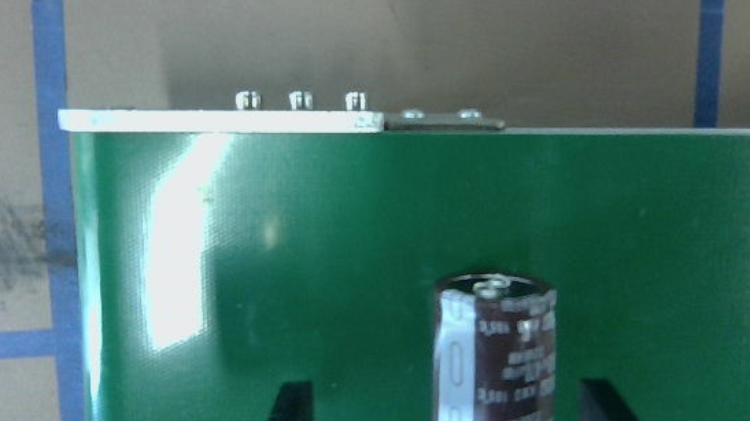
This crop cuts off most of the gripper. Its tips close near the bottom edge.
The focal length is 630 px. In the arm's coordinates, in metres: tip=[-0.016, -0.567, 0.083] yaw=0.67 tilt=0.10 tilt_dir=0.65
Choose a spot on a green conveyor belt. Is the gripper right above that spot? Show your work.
Green conveyor belt: pixel (294, 262)
Spot straight below the gripper: (442, 410)
Gap right in the picture: about -0.037 m
Gap up in the picture: about 0.037 m
Picture right, in the arm's axes = (cos(yaw), sin(yaw)) = (cos(0.67), sin(0.67)) = (0.784, 0.621)
Picture up, in the arm's axes = (-sin(yaw), cos(yaw)) = (-0.621, 0.784)
Move = gap right * picture right + gap up * picture up = -0.037 * (0.784, 0.621) + 0.037 * (-0.621, 0.784) = (-0.052, 0.006) m
Goal = tip + move = (-0.016, -0.567) + (-0.052, 0.006) = (-0.068, -0.561) m
Length of the move = sqrt((-0.052)^2 + 0.006^2) = 0.052 m
Lined up (within 0.02 m)? 0.052 >= 0.02, so no
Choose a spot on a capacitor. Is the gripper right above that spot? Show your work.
Capacitor: pixel (495, 388)
Spot straight below the gripper: (442, 410)
Gap right in the picture: about 0.012 m
Gap up in the picture: about 0.008 m
Picture right, in the arm's axes = (cos(yaw), sin(yaw)) = (cos(0.67), sin(0.67)) = (0.784, 0.621)
Picture up, in the arm's axes = (-sin(yaw), cos(yaw)) = (-0.621, 0.784)
Move = gap right * picture right + gap up * picture up = 0.012 * (0.784, 0.621) + 0.008 * (-0.621, 0.784) = (0.004, 0.014) m
Goal = tip + move = (-0.016, -0.567) + (0.004, 0.014) = (-0.012, -0.553) m
Length of the move = sqrt(0.004^2 + 0.014^2) = 0.015 m
Lined up (within 0.02 m)? 0.015 < 0.02, so yes
